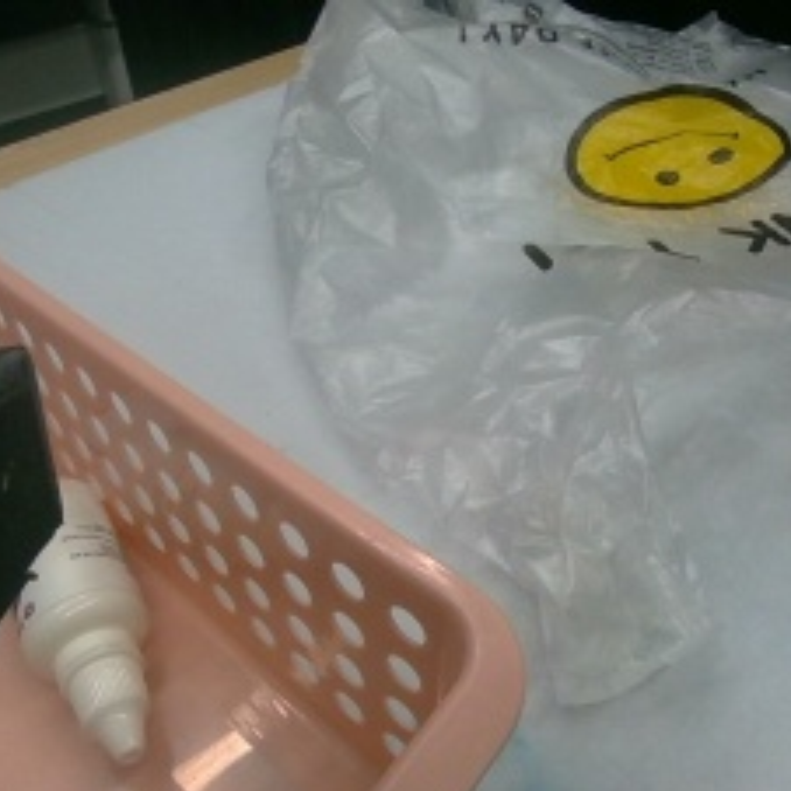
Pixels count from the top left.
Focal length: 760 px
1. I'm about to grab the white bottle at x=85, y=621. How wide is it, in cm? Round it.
3 cm
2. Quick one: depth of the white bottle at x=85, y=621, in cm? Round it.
19 cm
